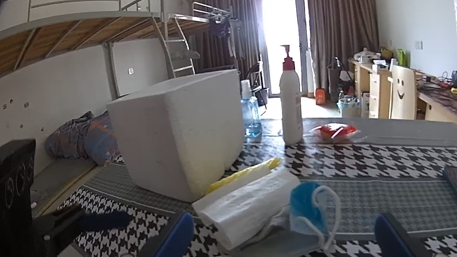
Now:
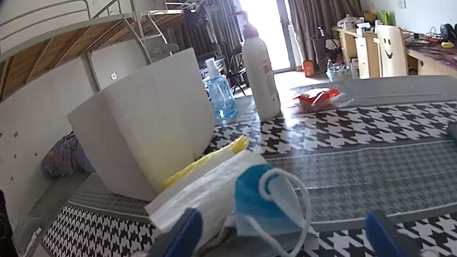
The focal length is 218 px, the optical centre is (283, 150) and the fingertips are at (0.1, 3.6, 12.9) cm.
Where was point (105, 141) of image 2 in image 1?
[150, 138]
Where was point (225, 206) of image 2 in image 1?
[268, 211]
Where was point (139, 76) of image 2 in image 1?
[196, 89]
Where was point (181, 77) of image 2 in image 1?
[225, 94]
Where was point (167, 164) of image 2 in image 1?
[204, 169]
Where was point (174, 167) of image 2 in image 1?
[209, 173]
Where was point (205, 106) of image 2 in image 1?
[239, 124]
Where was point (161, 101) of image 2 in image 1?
[207, 113]
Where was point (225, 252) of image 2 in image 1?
[261, 248]
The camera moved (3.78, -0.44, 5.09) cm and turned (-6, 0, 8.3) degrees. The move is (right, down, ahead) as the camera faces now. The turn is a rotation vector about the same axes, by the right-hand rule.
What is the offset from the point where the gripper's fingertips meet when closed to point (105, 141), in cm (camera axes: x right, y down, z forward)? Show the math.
In image 1: (150, 138)
Lens distortion: too large to triangulate
Depth by eye ≈ 20.0 cm
Right of the camera ≈ -21.9 cm
Down from the camera ≈ -1.2 cm
Offset = (right, down, depth) - fingertips = (-21.9, -1.2, 20.0) - (0.1, 3.6, 12.9) = (-22.0, -4.8, 7.1) cm
Between the fingers? no
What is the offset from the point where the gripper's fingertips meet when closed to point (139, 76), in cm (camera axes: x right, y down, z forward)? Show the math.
In image 1: (196, 89)
Lens distortion: too large to triangulate
Depth by eye ≈ 19.9 cm
Right of the camera ≈ -16.7 cm
Down from the camera ≈ -8.5 cm
Offset = (right, down, depth) - fingertips = (-16.7, -8.5, 19.9) - (0.1, 3.6, 12.9) = (-16.8, -12.1, 7.0) cm
Between the fingers? no
